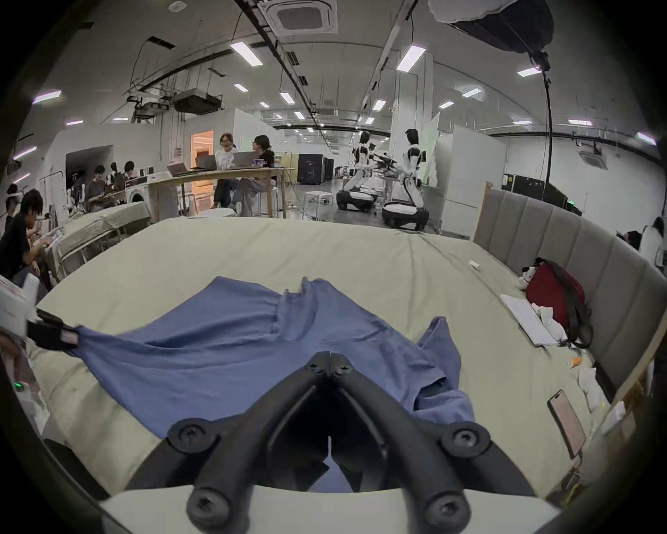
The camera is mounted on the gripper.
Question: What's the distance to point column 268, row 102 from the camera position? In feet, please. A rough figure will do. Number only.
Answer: 18

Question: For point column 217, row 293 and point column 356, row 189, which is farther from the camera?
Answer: point column 356, row 189

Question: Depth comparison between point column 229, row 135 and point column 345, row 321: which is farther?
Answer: point column 229, row 135

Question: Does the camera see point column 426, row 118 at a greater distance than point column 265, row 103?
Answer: No.

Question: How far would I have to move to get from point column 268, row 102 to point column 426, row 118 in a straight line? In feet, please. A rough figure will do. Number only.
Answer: 19

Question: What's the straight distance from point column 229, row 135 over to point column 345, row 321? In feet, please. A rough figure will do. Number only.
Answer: 10

